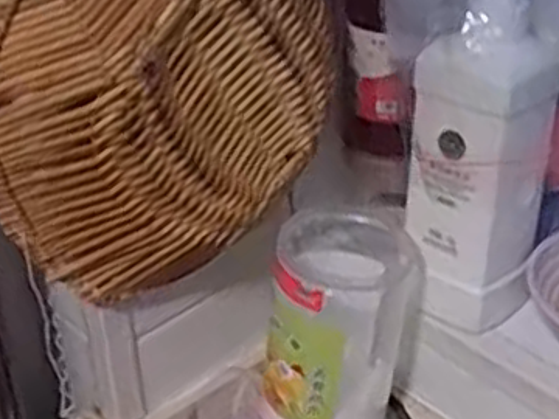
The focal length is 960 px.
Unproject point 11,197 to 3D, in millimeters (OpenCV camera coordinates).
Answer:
(-175, -8, 617)

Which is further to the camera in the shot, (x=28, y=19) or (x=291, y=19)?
(x=291, y=19)

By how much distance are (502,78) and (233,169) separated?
189 millimetres

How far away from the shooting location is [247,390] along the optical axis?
770 mm

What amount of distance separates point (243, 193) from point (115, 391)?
212mm

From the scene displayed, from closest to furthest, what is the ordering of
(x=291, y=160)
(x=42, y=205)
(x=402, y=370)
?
(x=42, y=205)
(x=291, y=160)
(x=402, y=370)

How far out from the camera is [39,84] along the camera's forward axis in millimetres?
570

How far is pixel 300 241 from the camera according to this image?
0.767 m

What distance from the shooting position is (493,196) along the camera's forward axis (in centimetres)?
67.2

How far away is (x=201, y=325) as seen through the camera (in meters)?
0.786

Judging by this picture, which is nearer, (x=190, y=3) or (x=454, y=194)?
(x=190, y=3)

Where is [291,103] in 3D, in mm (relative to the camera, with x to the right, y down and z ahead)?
(8, -75, 680)

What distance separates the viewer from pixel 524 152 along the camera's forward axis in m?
0.673

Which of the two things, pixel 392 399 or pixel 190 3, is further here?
pixel 392 399

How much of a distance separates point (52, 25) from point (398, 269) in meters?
0.314

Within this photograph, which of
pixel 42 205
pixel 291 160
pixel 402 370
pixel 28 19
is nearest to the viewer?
pixel 28 19

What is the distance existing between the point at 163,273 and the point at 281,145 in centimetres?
13.0

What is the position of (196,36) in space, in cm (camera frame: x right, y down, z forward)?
(-5.1, -10.7, 59.0)

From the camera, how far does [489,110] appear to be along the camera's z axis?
0.645 meters

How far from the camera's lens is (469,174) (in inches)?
26.33

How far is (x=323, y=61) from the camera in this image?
0.685 m

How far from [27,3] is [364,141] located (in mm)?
338

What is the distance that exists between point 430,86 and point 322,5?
0.096 metres
